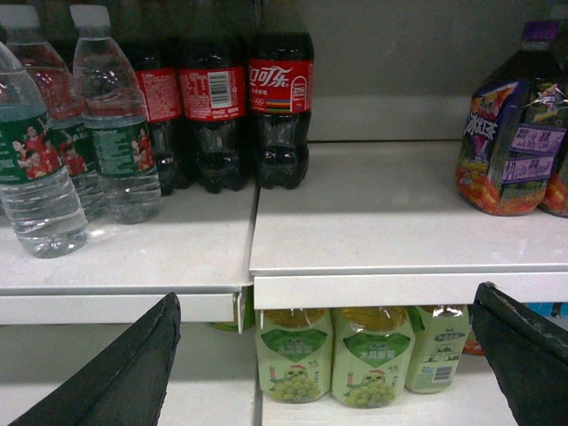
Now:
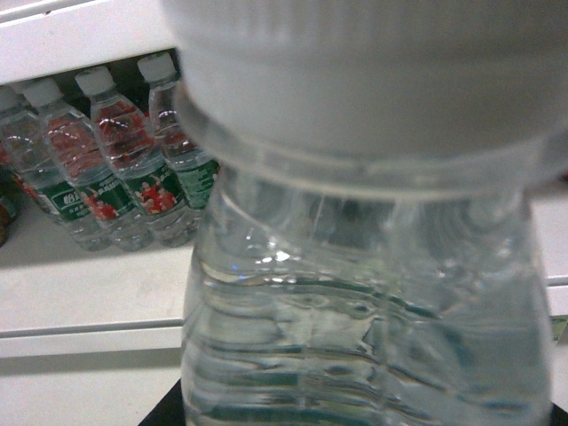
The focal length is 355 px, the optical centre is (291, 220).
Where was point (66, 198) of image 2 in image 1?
out of view
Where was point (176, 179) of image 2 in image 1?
[91, 144]
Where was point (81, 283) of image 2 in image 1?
out of view
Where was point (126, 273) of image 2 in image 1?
[7, 243]
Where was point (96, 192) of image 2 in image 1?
out of view
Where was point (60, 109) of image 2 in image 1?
out of view
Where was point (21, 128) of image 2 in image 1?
out of view
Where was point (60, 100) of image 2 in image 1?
out of view
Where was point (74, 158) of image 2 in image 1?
out of view
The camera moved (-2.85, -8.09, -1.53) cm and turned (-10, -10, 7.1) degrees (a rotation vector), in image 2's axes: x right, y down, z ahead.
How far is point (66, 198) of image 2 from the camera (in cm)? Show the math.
Same point in image 1: out of view, so can't triangulate
Depth ~ 43.5 cm
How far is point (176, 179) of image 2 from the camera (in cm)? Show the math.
Same point in image 1: (91, 144)
Lens distortion: small
Corrected for the turn = (91, 144) rotated by (10, 10, -7.1) degrees = (148, 107)
Disparity in y = 107 - 179 = -72 px
Pixels from centre = 107 - 220 = -113 px
Depth = (focal length * move down - pixels from centre * move ahead) / disparity = (355 * (-8.09) - (-113) * (-1.53)) / (-72) = (-2871.95 - 172.89) / (-72) = -3044.84 / (-72) = 42.3 cm
